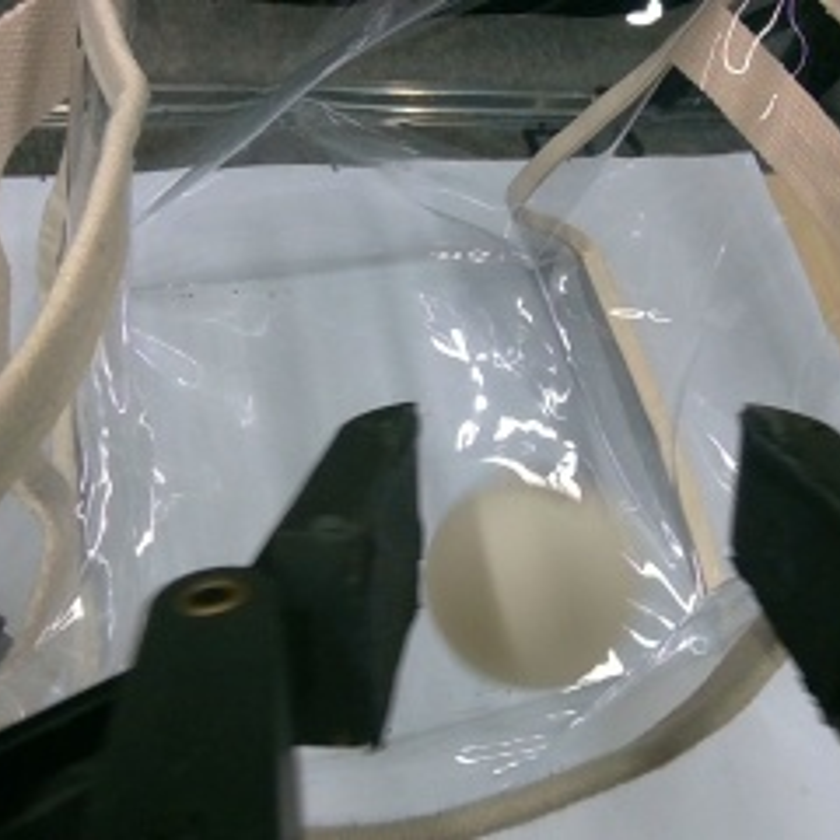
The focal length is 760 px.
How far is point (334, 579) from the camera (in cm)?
7.1
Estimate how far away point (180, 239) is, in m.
0.337
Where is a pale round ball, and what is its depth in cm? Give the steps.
Location: (526, 582)
Edges: (498, 679), (558, 492)
Size in pixels = sqrt((558 - 498)^2 + (679 - 492)^2) = 196 px
Real size ≈ 8.2 cm
Depth = focal length * real size / size in pixels = 760 * 8.2 / 196 = 31.8 cm
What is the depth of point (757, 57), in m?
0.268
